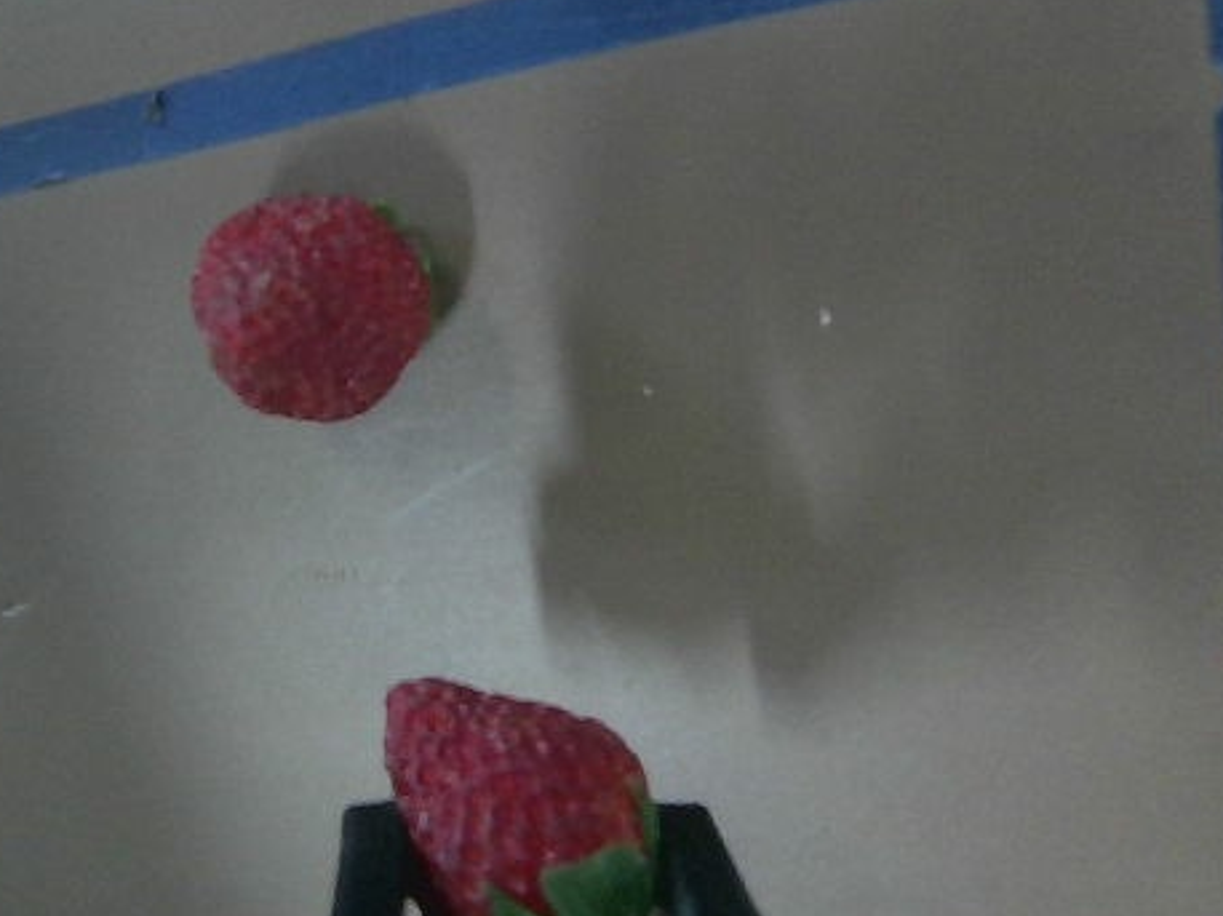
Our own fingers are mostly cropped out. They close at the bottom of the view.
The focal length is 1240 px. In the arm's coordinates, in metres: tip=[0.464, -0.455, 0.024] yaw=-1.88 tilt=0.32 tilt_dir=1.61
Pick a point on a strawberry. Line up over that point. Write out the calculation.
Strawberry: at (527, 807)
Where the gripper would land: (528, 883)
Error right in the image: about 0.003 m
Error up in the image: about 0.019 m
Image right, in the arm's axes = (cos(yaw), sin(yaw)) = (cos(-1.88), sin(-1.88)) = (-0.304, -0.953)
Image up, in the arm's axes = (-sin(yaw), cos(yaw)) = (0.953, -0.304)
Move = error right * image right + error up * image up = 0.003 * (-0.304, -0.953) + 0.019 * (0.953, -0.304) = (0.017, -0.009) m
Target = tip + move = (0.464, -0.455) + (0.017, -0.009) = (0.481, -0.464) m
Length of the move = sqrt(0.017^2 + (-0.009)^2) = 0.019 m
Lined up already (within 0.02 m)? 0.019 < 0.02, so yes
